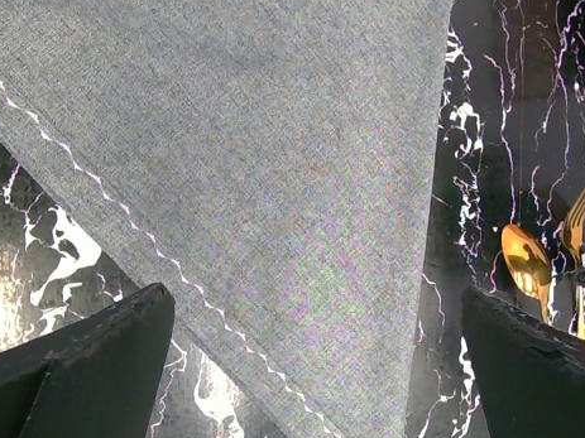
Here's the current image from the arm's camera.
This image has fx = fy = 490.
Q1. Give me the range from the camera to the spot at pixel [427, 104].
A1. 36.8 centimeters.

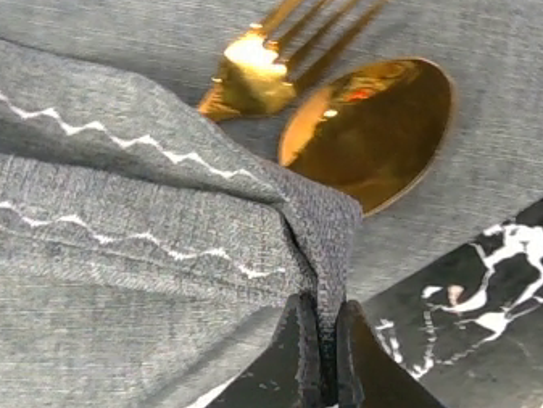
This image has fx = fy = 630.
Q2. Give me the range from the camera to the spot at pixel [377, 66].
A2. 20.2 centimeters.

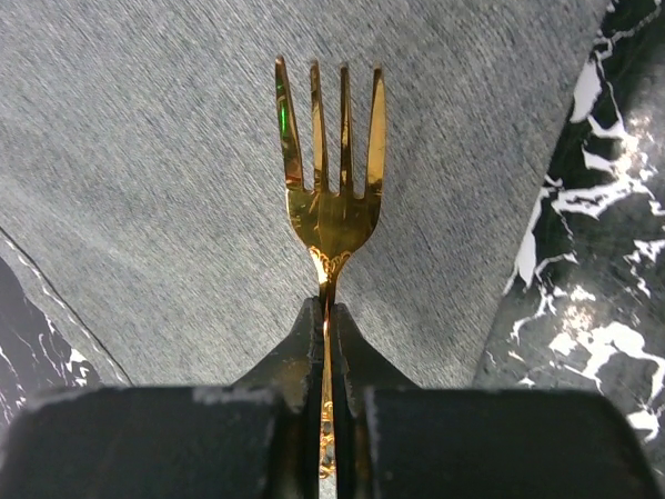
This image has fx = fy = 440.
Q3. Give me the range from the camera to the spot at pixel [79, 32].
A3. 16.8 centimeters.

